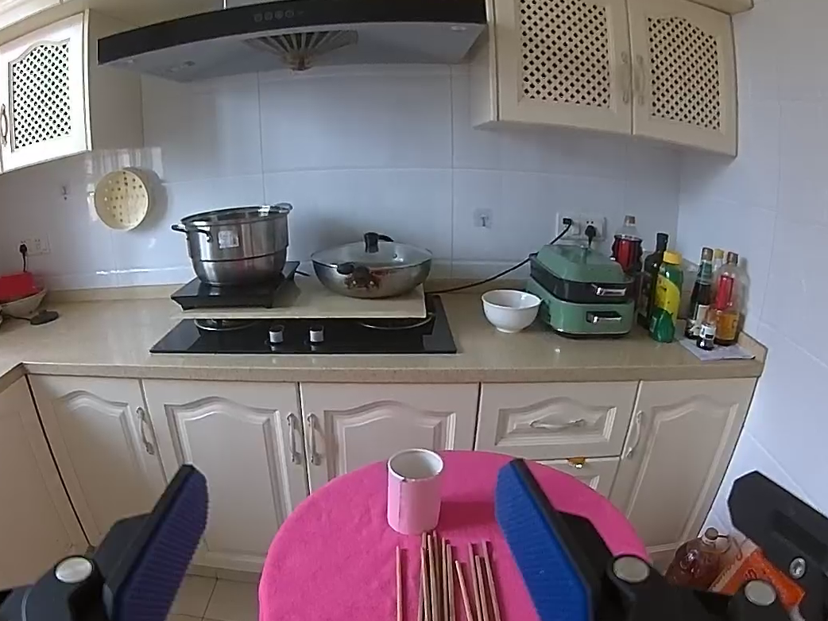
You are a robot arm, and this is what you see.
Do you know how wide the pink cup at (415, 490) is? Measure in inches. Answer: 3.0 in
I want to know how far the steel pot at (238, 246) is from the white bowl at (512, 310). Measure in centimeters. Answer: 70.5 cm
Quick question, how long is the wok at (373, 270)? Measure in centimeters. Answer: 30.5 cm
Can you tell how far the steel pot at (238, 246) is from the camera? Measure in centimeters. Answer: 120.1 cm
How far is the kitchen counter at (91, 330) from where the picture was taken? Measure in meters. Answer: 1.373 m
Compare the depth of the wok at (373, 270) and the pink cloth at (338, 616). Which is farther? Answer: The wok
